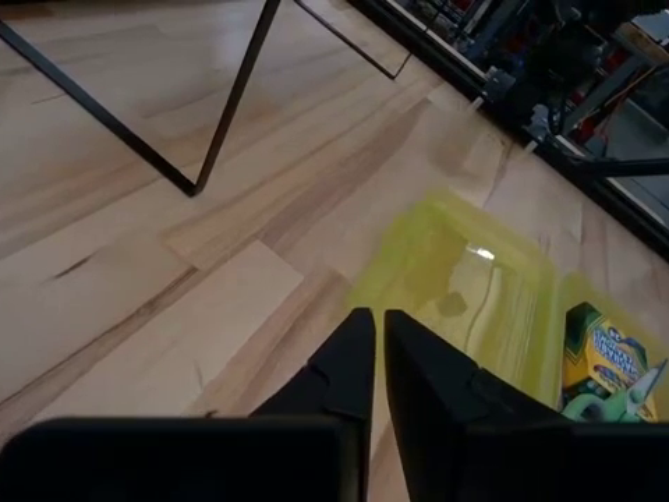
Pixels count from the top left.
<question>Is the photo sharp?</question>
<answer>No, it's a bit soft and grainy, though the main objects are still easy to make out.</answer>
<question>Please estimate how far the crayon box @ (601, 357) lies from point (286, 96). Tell me briefly.</question>
<answer>~361 mm</answer>
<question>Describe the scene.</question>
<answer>A dark gripper reaches in from the bottom of the view over a light wooden surface. Yellow translucent containers sit on the right, one of them with a colorful box and green-handled scissors. Thin black bars cross the top left, and cluttered dark equipment is visible at the top right.</answer>
<question>how far is it point (484, 301) to point (282, 216)
Tell me briefly.</question>
<answer>It's about 183 mm.</answer>
<question>how far is it point (576, 336) to point (612, 399)
Tell me briefly.</question>
<answer>About 64 mm, straight-line.</answer>
<question>How far does the camera sit from point (286, 96)? Tell me briefly.</question>
<answer>443 mm from the camera.</answer>
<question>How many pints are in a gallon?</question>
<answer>Eight pints.</answer>
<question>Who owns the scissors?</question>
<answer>Can't tell from the photo.</answer>
